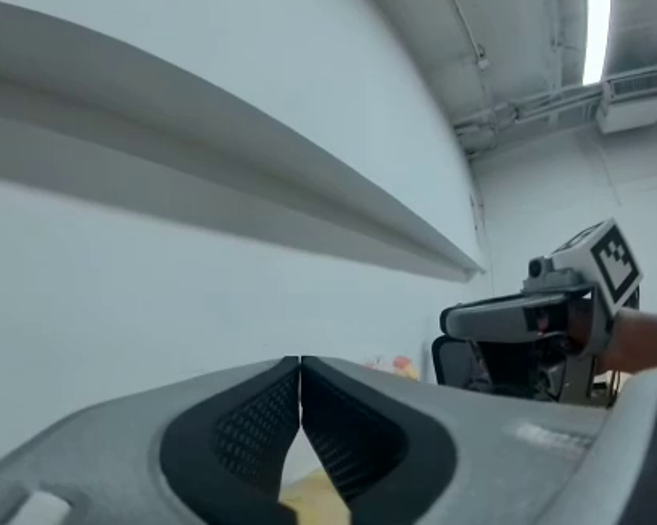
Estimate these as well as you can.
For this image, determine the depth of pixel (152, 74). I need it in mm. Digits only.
213
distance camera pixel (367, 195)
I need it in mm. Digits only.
643
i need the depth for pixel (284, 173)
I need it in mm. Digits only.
519
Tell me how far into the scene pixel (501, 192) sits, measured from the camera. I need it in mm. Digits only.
2821
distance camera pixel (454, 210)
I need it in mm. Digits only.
1446
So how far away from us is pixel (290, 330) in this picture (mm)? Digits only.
539
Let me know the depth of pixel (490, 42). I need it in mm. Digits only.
1434
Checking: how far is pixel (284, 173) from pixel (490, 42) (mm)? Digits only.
2458
